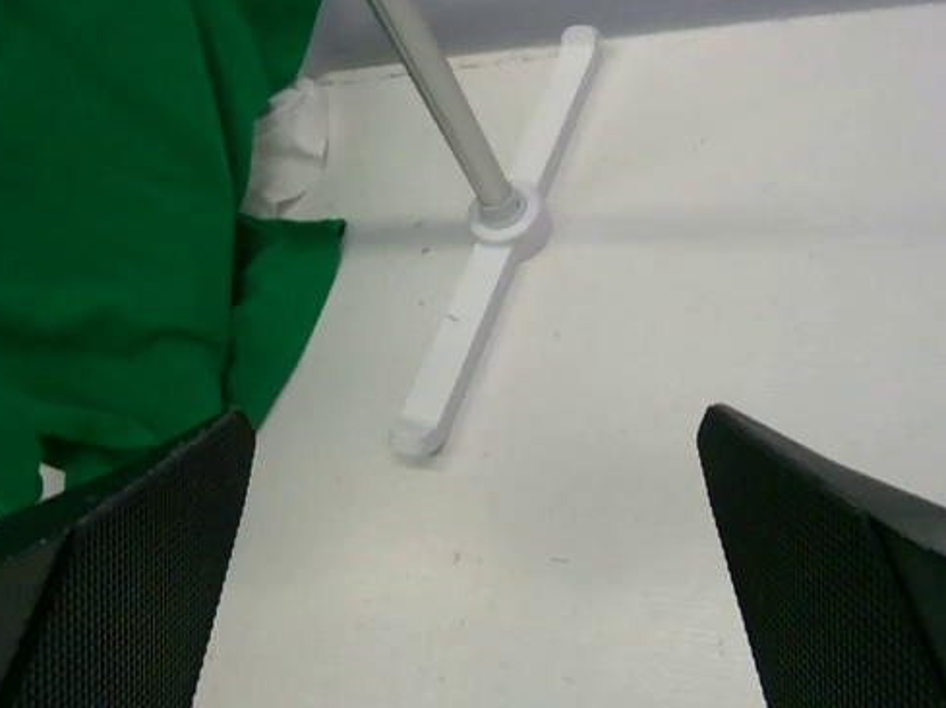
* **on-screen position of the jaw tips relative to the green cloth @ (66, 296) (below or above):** Below.
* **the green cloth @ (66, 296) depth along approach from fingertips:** 9 in.
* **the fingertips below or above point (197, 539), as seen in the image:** Above.
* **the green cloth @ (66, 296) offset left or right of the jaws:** Left by 10 in.
